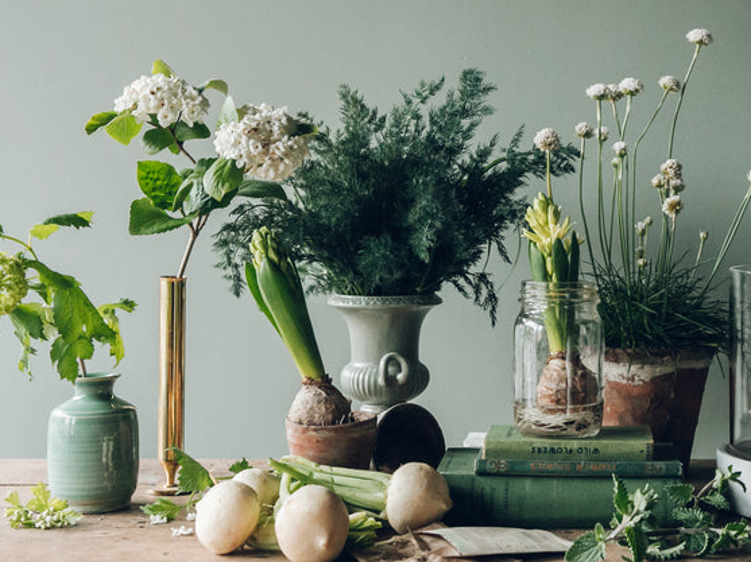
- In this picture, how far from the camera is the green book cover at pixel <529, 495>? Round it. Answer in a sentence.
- From the viewpoint of this photo, the green book cover at pixel <529, 495> is 109 centimeters away.
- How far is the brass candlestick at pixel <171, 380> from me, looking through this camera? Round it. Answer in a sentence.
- The brass candlestick at pixel <171, 380> has a depth from the camera of 120 centimeters.
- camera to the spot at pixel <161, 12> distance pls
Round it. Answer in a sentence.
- The distance between the camera and the spot at pixel <161, 12> comes out to 145 centimeters.
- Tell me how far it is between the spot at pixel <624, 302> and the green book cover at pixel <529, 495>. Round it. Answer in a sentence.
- The spot at pixel <624, 302> and the green book cover at pixel <529, 495> are 24 centimeters apart.
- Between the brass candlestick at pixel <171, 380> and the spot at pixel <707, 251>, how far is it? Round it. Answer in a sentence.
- Between the spot at pixel <707, 251> and the brass candlestick at pixel <171, 380>, the distance is 58 centimeters.
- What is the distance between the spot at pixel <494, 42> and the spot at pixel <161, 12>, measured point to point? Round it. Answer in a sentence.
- A straight line from the spot at pixel <494, 42> to the spot at pixel <161, 12> would be 37 centimeters long.
